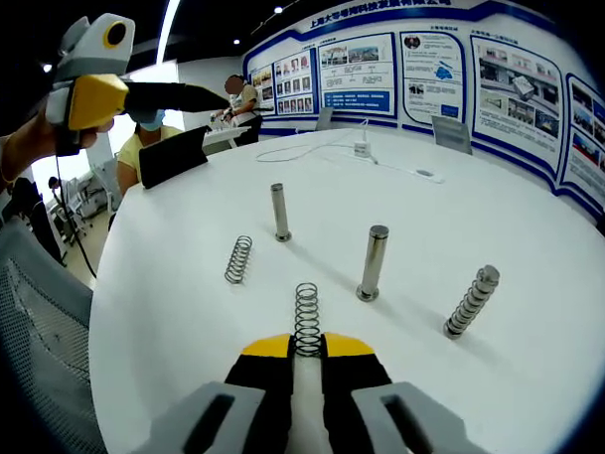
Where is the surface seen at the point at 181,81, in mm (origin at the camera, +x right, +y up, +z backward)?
(-2484, 2987, -2961)

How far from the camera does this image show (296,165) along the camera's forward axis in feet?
1.493

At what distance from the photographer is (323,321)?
13.1 centimetres

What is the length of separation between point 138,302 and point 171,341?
0.218ft

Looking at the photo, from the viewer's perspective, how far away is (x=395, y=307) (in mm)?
133

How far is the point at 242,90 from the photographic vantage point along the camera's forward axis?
201.2cm

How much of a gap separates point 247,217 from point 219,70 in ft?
16.061

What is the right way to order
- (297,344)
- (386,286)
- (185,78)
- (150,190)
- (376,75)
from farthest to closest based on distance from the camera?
(185,78)
(376,75)
(150,190)
(386,286)
(297,344)

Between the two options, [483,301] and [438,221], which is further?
[438,221]

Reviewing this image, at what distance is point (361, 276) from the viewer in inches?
6.42

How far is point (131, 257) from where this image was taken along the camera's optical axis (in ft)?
0.667

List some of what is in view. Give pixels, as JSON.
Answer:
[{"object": "grey chair", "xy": [27, 319]}]

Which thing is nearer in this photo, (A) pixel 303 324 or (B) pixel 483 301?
(B) pixel 483 301

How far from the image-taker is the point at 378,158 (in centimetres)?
48.9

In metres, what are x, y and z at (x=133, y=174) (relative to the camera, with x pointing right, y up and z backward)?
(-0.768, 0.249, -0.700)

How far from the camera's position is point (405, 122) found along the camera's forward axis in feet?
5.926

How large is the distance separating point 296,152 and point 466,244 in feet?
1.651

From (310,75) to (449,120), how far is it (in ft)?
7.330
